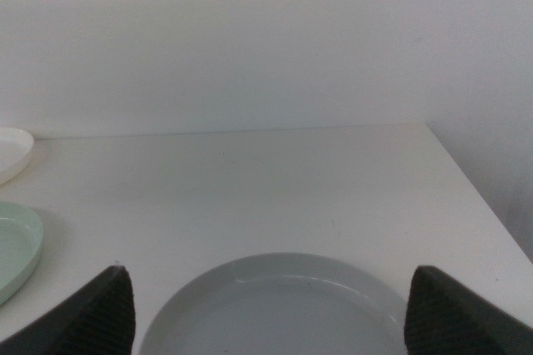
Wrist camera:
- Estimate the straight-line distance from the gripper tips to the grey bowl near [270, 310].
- 0.232 m.
